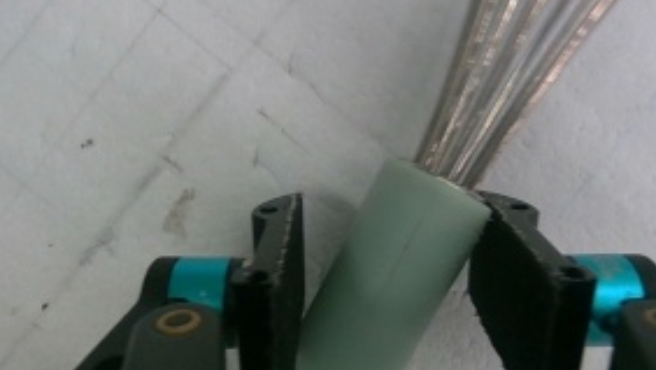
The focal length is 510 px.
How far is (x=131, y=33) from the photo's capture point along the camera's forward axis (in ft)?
0.35

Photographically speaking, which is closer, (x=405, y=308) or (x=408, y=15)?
(x=405, y=308)

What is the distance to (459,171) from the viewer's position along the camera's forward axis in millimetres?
94

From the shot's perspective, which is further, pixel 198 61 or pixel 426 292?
pixel 198 61

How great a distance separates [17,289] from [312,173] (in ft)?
0.23

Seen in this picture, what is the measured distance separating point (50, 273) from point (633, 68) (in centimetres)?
13.2

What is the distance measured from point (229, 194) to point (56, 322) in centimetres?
4.7

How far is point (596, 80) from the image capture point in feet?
0.35

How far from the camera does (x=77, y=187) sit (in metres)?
0.11

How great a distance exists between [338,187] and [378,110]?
18mm

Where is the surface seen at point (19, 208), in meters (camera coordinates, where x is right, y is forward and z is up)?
(-0.066, 0.109, -0.005)

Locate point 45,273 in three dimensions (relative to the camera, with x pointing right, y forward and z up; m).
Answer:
(-0.061, 0.109, -0.019)

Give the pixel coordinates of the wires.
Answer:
(529, 17)

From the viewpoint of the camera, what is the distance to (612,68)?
10.6 centimetres

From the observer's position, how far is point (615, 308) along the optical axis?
6.9cm

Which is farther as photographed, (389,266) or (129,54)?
(129,54)

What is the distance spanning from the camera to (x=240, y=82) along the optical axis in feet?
0.35

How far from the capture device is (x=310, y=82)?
0.11 metres
